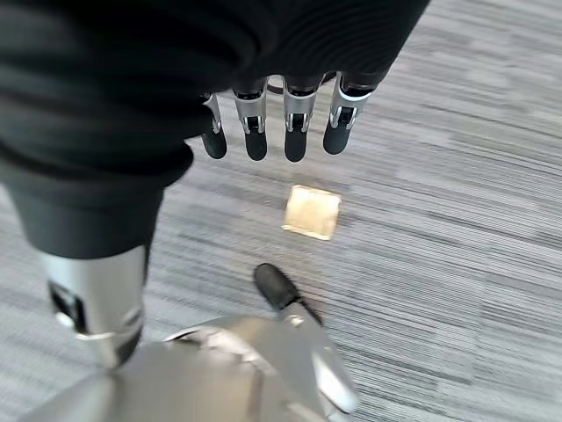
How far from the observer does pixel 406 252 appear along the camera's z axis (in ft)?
1.885

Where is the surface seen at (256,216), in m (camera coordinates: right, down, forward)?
(-0.023, -0.017, 0.611)

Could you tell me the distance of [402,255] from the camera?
1.882 feet

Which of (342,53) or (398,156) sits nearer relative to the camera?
(342,53)

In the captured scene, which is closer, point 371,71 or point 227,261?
point 371,71

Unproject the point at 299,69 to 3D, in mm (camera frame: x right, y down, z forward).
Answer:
(9, -44, 79)

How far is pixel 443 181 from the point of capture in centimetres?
60.0

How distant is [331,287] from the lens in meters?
0.569

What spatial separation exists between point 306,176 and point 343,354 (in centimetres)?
37.5

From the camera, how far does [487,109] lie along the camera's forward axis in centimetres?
63.0

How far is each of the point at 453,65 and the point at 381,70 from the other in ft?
2.516

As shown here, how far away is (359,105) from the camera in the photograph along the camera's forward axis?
15.0 cm

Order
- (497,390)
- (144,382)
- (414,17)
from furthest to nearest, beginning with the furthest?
(497,390) → (144,382) → (414,17)

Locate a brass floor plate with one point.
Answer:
[313, 212]

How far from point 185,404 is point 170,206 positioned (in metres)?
0.536

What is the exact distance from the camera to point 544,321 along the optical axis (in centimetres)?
53.6

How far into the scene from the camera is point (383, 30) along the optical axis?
0.070 meters

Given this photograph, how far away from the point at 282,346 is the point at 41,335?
572 mm
